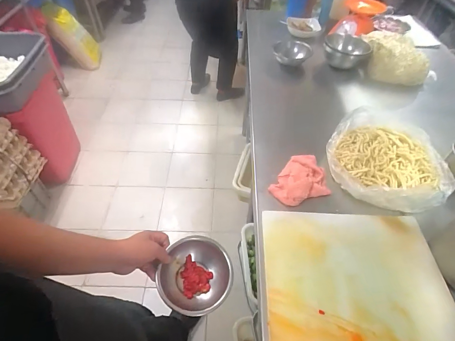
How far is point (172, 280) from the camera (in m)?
0.56
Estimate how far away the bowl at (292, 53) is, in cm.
114.4
